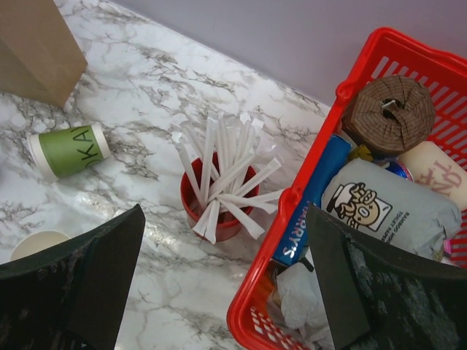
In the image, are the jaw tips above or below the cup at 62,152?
Below.
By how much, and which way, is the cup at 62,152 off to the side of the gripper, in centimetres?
Left: 27.5 centimetres.
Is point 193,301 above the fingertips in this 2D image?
No.
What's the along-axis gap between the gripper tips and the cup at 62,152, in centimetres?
Around 25.0 centimetres.
